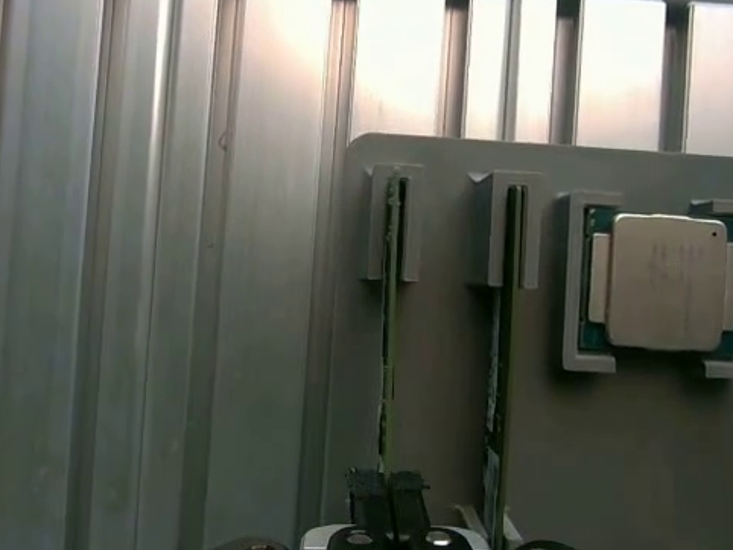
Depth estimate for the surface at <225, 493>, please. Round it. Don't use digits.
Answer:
Twenty centimetres.
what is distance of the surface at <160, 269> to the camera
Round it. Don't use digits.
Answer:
Twenty-one centimetres.
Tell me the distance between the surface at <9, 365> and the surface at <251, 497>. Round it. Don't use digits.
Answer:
Nine centimetres.
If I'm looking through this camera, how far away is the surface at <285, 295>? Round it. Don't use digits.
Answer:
Twenty-one centimetres.
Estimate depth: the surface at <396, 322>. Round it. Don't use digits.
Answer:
Twenty centimetres.
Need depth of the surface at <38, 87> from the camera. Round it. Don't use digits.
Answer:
Twenty centimetres.
